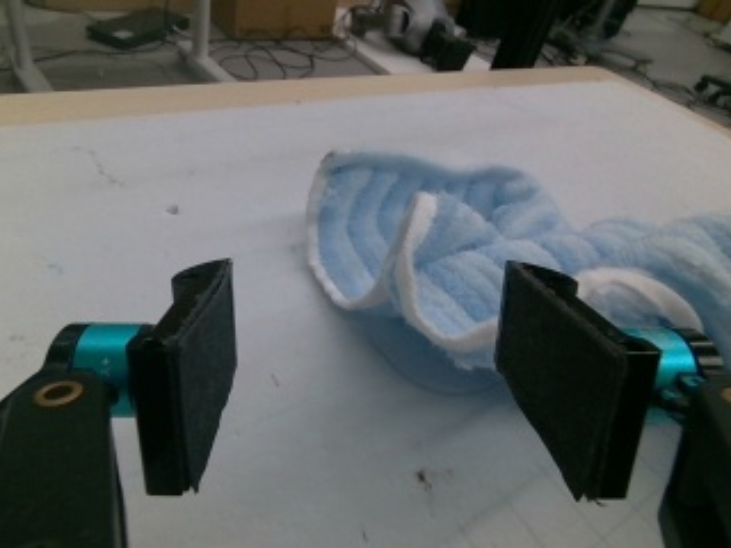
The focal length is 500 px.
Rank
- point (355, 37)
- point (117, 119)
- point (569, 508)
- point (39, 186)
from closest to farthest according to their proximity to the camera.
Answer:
point (569, 508), point (39, 186), point (117, 119), point (355, 37)

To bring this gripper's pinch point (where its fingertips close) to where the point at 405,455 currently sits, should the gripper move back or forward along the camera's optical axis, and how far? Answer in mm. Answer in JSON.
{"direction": "forward", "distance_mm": 47}

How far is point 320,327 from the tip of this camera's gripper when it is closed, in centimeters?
8.1

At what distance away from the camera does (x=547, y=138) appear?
402 millimetres

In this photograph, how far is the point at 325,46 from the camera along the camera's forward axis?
2238mm

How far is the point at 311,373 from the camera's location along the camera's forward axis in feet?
0.571

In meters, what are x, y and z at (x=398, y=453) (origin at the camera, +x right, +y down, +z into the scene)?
(0.010, 0.058, 0.160)

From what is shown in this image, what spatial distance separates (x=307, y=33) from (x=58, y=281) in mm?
2304

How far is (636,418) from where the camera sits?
73 millimetres

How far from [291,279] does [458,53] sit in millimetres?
2320

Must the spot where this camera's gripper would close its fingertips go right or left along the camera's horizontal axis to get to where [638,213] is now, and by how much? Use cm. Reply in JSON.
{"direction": "right", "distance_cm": 17.8}

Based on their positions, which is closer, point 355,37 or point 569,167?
point 569,167

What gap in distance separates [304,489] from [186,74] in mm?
1892

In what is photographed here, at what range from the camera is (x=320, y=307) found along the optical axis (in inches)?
7.84

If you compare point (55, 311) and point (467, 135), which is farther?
point (467, 135)

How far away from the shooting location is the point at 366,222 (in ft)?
0.749

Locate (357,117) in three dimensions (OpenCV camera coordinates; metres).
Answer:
(-0.006, -0.108, 0.341)

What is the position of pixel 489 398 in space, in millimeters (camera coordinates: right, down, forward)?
(45, 46, 187)

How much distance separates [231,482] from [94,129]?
0.209 metres

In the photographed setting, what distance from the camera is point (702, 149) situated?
0.467 meters

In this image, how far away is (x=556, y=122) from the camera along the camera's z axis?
0.433 m

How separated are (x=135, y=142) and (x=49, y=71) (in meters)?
1.658

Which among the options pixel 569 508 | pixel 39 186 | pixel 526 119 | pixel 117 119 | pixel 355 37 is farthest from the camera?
pixel 355 37

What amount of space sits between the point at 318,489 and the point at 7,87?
1.708 m

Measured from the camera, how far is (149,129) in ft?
0.872

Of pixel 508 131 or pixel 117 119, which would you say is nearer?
pixel 117 119

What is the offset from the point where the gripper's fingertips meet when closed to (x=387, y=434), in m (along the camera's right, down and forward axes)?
(0.007, 0.047, 0.051)
